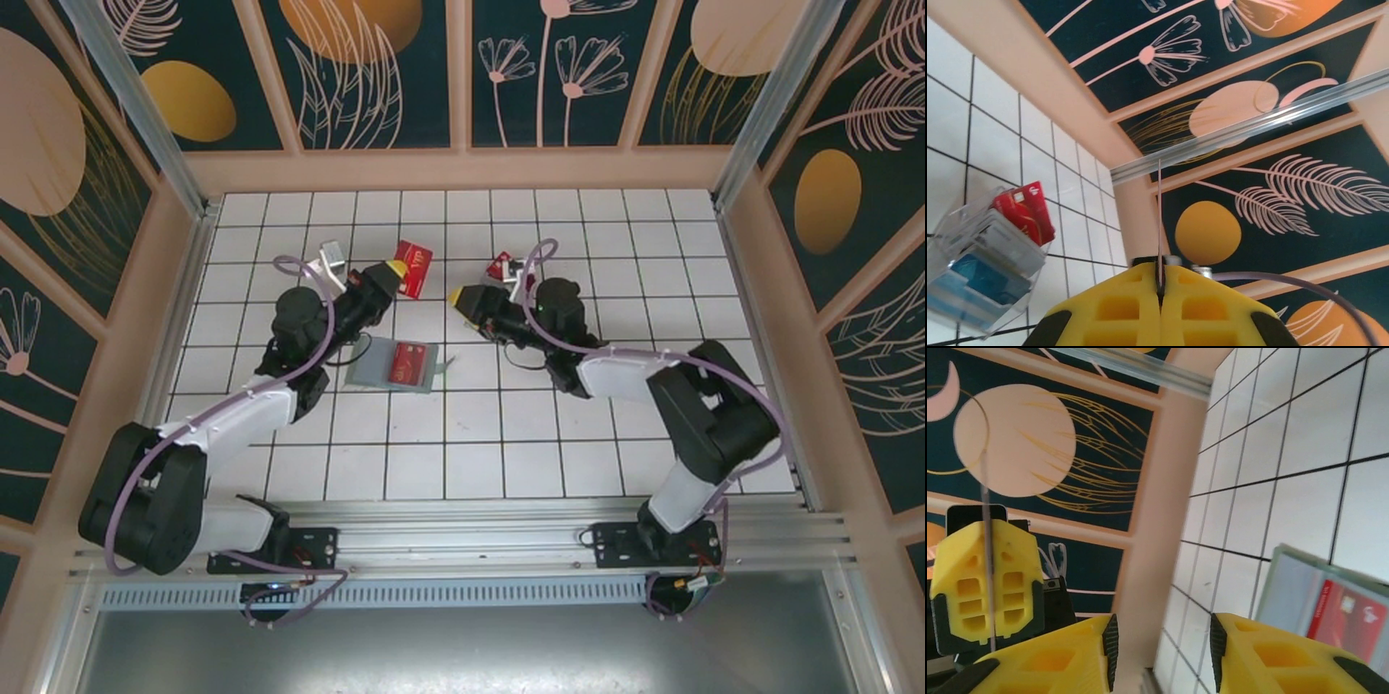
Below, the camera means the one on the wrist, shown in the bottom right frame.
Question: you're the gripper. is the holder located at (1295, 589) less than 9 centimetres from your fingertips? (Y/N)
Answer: N

